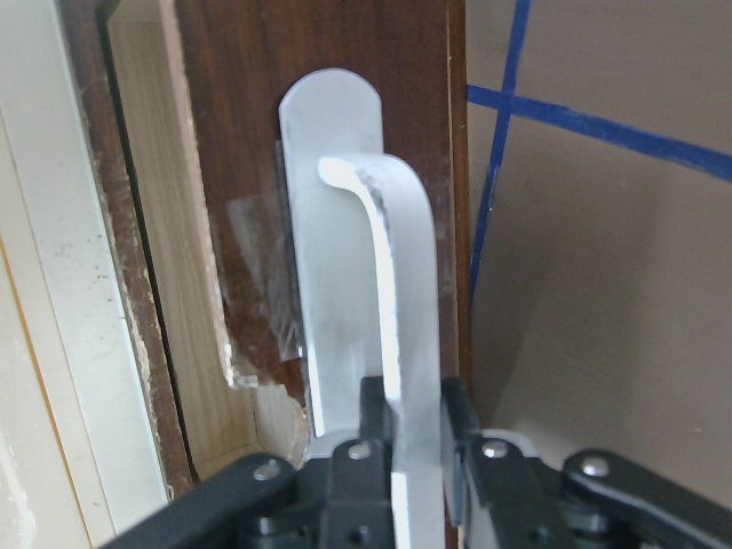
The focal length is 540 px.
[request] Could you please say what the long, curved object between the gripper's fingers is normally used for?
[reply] Pulling something open or closed
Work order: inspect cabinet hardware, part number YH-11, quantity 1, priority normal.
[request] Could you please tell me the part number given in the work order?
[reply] YH-11
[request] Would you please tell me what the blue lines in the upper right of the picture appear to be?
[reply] Strips of blue tape
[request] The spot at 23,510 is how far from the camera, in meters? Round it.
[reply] The spot at 23,510 appears at a camera distance of 0.24 metres.
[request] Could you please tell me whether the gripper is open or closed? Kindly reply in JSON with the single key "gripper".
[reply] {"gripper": "closed"}
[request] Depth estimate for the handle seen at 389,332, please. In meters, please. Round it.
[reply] From the viewpoint of this photo, the handle seen at 389,332 is 0.13 metres away.
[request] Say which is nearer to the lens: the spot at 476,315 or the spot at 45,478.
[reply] Comparing how far the spot at 476,315 and the spot at 45,478 are from the camera, the nearer is the spot at 45,478.
